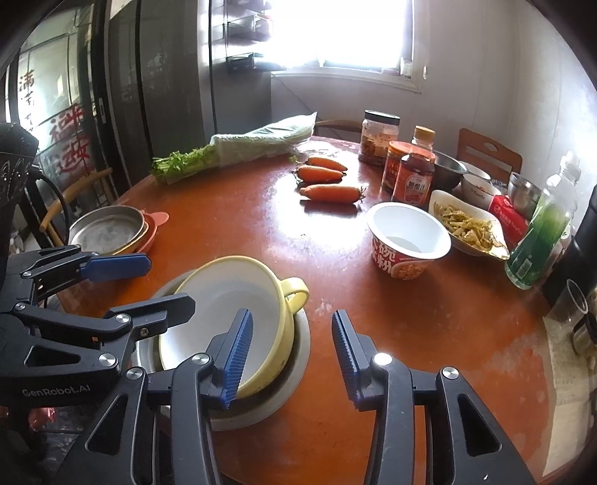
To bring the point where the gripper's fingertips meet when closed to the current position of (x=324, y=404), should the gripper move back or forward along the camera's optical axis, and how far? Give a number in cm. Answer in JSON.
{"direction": "forward", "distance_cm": 3.0}

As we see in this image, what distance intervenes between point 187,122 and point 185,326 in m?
1.055

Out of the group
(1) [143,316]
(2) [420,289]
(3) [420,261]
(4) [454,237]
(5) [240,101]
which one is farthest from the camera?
(5) [240,101]

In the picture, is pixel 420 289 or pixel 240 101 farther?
pixel 240 101

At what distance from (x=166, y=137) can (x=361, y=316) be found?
1.261m

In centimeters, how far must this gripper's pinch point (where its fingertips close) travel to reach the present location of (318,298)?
11.5

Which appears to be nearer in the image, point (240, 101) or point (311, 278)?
point (311, 278)

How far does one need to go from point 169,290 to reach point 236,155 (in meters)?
0.395

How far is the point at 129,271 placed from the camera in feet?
0.475

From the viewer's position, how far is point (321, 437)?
0.138m

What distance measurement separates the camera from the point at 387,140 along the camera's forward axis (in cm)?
48.9

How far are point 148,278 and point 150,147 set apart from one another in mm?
1239

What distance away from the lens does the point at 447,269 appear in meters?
0.271

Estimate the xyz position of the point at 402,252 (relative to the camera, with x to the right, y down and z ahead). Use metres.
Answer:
(0.109, -0.003, 0.216)

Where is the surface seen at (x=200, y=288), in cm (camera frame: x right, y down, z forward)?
(-8.1, 2.9, 18.4)

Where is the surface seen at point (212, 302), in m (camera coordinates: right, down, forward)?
(-0.070, 0.040, 0.184)

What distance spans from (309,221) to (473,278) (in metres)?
0.266

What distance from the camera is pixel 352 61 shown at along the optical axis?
39.27 inches

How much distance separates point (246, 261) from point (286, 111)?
1.456 m

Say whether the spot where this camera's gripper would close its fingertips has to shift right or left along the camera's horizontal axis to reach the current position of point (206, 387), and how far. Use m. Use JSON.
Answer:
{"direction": "left", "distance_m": 0.032}

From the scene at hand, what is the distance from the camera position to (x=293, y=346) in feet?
0.518

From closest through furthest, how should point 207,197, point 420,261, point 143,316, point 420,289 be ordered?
point 143,316 → point 420,261 → point 420,289 → point 207,197

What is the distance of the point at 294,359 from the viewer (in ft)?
0.486

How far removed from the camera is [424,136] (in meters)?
0.284

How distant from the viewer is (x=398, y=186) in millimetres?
354

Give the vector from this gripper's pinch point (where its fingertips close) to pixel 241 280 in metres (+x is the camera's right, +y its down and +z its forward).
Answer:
(-0.044, -0.016, 0.054)
